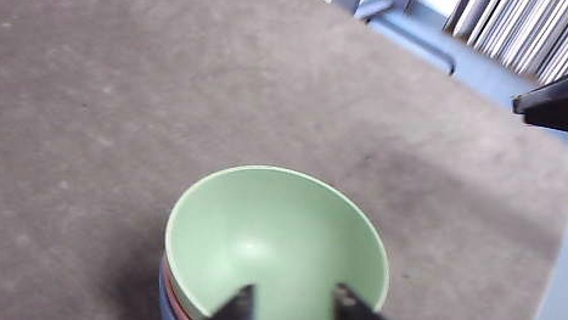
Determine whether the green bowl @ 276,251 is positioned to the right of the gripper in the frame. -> No.
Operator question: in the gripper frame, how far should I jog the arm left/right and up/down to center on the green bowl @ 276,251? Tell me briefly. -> Shift 0.015 metres to the left and 0.124 metres down.
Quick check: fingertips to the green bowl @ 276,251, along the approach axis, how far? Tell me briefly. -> Approx. 0.272 metres.
